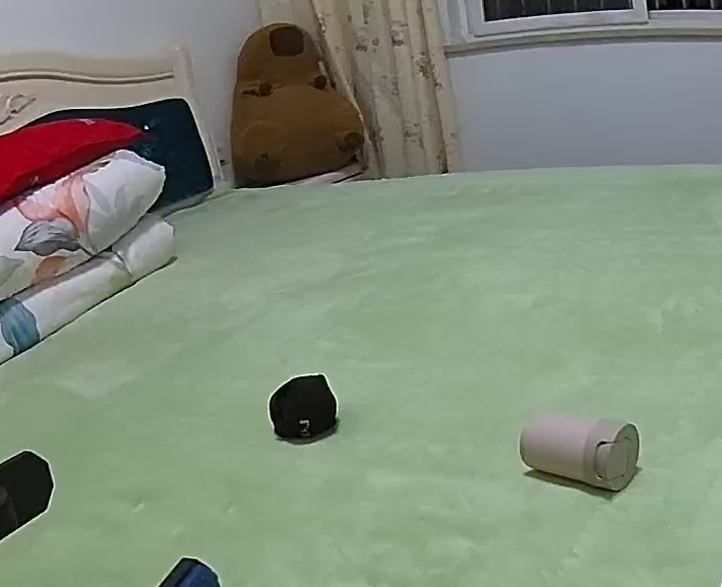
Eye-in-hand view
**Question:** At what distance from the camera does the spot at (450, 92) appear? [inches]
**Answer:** Approximately 92.7 inches.

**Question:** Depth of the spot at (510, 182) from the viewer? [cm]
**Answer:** Looks like 158.4 centimetres.

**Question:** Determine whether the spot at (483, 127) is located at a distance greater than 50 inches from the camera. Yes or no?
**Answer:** Yes

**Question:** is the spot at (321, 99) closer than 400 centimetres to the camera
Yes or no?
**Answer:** Yes

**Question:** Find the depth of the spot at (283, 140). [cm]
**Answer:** Roughly 235.1 centimetres.

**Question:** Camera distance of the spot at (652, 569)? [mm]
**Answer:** Looks like 314 millimetres.

